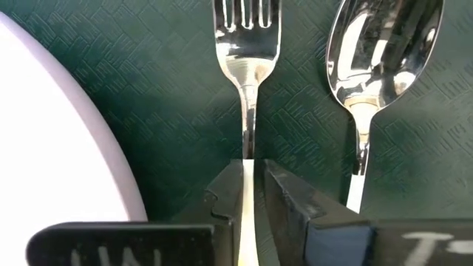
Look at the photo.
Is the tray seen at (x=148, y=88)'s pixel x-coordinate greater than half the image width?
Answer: no
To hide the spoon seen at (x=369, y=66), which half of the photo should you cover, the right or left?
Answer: right
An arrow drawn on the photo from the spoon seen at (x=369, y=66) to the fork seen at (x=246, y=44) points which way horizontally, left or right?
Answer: left
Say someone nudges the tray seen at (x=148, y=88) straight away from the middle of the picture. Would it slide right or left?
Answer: left
